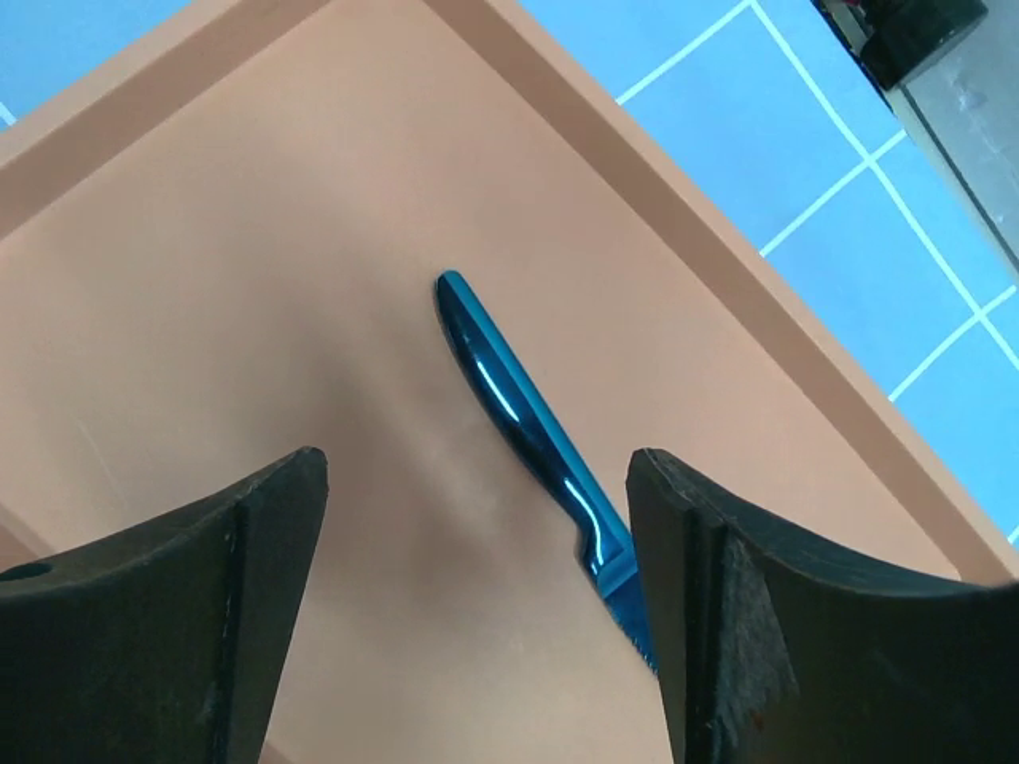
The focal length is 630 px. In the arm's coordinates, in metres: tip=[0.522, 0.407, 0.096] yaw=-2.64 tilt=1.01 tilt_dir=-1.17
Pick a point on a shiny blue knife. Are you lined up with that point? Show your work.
Shiny blue knife: pixel (511, 398)
Spot straight below the gripper: (452, 460)
Error right in the image ~ 0.018 m
Error up in the image ~ 0.020 m
Image right, in the arm's axes = (cos(yaw), sin(yaw)) = (cos(-2.64), sin(-2.64)) = (-0.877, -0.481)
Image up, in the arm's axes = (-sin(yaw), cos(yaw)) = (0.481, -0.877)
Move = error right * image right + error up * image up = 0.018 * (-0.877, -0.481) + 0.020 * (0.481, -0.877) = (-0.006, -0.026) m
New position = tip + move = (0.522, 0.407) + (-0.006, -0.026) = (0.516, 0.381) m
Length of the move = sqrt((-0.006)**2 + (-0.026)**2) = 0.027 m
Lined up (within 0.02 m)? 0.027 >= 0.02, so no
